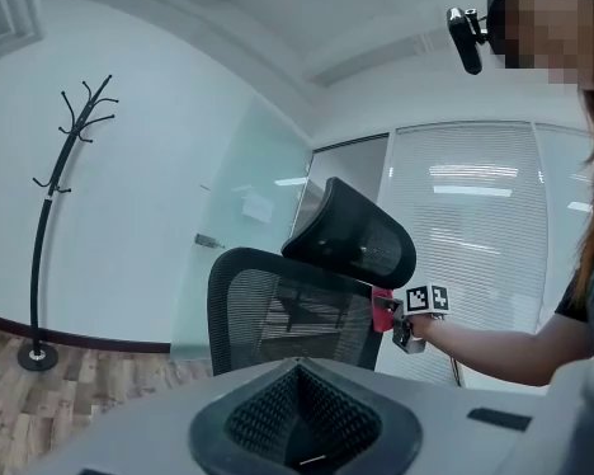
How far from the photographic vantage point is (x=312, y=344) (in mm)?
398

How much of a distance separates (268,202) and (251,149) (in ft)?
1.65

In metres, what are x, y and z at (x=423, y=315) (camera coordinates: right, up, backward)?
(0.281, -0.167, -0.357)

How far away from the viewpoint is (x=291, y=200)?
194.3 cm

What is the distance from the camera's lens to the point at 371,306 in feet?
1.67

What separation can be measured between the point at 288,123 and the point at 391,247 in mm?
1923

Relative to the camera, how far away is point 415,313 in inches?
13.96

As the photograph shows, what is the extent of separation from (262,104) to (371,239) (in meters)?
1.86

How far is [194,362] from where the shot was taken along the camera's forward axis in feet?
4.11

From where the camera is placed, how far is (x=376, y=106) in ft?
5.50

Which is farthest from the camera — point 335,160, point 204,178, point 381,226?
point 335,160

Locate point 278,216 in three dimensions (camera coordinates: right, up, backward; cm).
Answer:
(-17.8, 20.5, -185.5)

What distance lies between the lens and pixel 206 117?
1.34 m

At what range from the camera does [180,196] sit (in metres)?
1.28

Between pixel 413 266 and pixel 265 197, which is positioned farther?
pixel 265 197

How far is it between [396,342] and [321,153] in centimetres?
205.2

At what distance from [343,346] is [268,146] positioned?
1.77 metres

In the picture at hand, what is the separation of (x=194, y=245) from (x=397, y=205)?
1.52 meters

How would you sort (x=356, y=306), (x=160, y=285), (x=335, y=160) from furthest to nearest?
(x=335, y=160) > (x=160, y=285) > (x=356, y=306)

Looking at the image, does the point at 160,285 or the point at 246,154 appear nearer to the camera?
the point at 160,285

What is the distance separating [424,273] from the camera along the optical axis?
1030mm

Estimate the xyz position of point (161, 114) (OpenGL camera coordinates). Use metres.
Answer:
(-0.962, 0.914, -1.111)

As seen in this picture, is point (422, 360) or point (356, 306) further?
point (422, 360)
